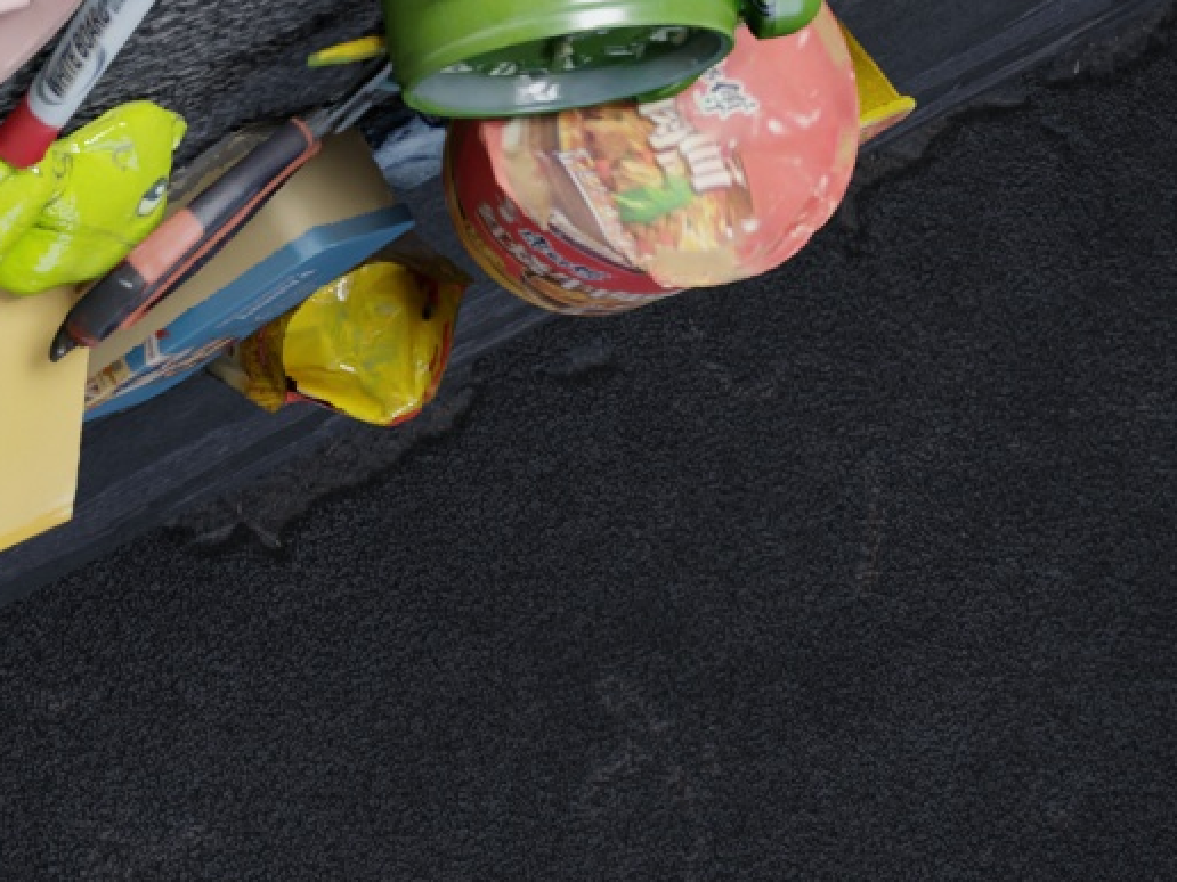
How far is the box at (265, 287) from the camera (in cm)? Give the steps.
Opposite edges: (85, 387), (391, 186)
Physical span ≈ 15.0 cm
Span in the image = √((391 - 85)² + (387 - 186)²) = 366 px
Focal length ≈ 2090 px
Distance = focal length · physical span / span in the image = 2090 · 15.0 / 366 = 85.7 cm
